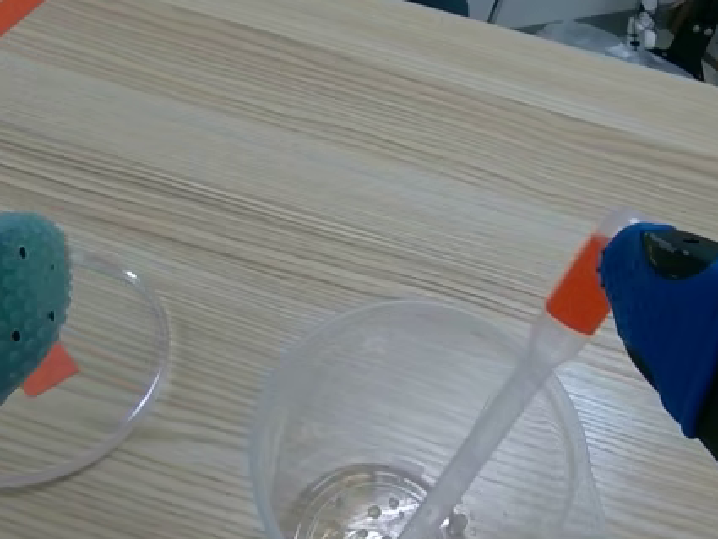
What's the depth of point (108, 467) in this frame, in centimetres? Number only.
23
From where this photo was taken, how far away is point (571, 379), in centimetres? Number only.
27
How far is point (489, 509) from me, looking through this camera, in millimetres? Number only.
222
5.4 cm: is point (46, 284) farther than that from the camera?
Yes
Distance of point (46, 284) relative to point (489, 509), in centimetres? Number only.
17
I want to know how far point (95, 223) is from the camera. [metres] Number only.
0.29
